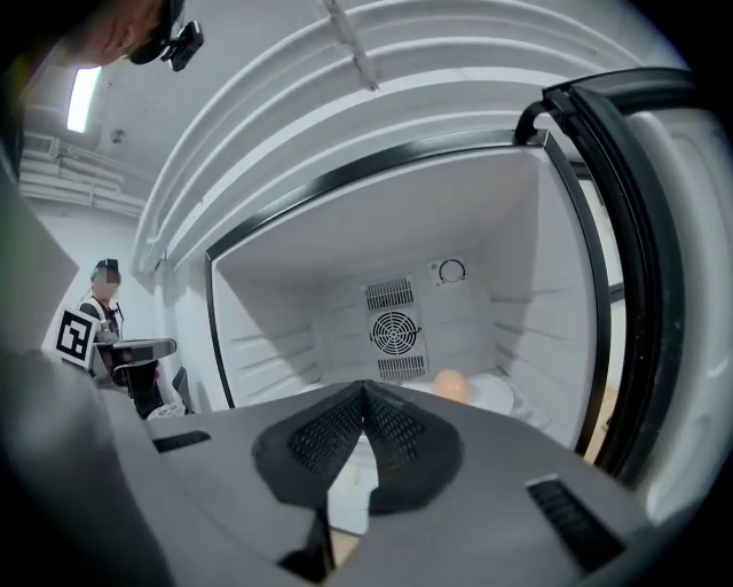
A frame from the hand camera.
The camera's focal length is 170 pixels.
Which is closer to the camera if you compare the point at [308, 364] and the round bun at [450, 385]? The round bun at [450, 385]
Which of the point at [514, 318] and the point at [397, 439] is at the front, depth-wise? The point at [397, 439]
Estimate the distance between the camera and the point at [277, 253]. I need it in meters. Approximately 0.201 m
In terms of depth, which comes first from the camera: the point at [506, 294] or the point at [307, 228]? The point at [307, 228]
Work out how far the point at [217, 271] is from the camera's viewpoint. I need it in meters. Approximately 0.189 m
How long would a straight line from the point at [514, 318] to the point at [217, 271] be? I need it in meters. Approximately 0.391 m
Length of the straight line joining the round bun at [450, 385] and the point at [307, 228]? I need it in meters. Approximately 0.237 m
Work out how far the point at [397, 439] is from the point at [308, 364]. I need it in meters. Approximately 0.298 m
